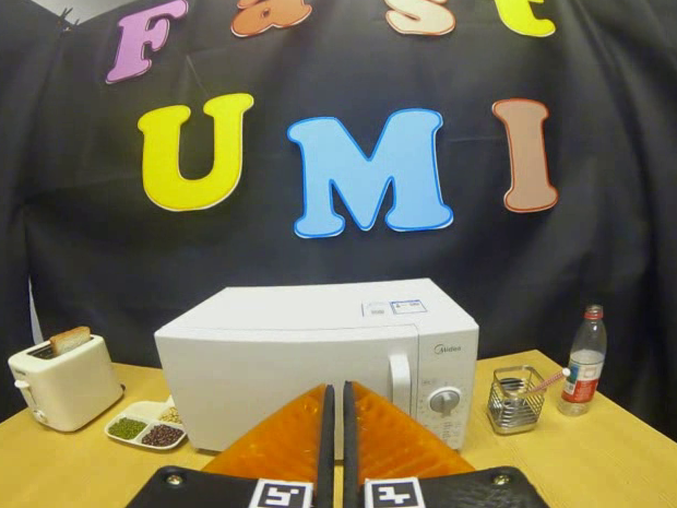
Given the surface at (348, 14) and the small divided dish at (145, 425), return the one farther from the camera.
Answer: surface at (348, 14)
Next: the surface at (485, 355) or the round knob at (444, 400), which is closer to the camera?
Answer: round knob at (444, 400)
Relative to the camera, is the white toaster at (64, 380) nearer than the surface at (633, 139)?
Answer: yes
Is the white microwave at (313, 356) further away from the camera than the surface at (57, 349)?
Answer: no
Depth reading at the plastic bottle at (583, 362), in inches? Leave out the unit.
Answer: 16.6
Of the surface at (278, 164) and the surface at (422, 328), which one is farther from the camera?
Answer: surface at (278, 164)
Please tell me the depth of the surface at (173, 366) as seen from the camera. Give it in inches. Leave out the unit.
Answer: 16.0
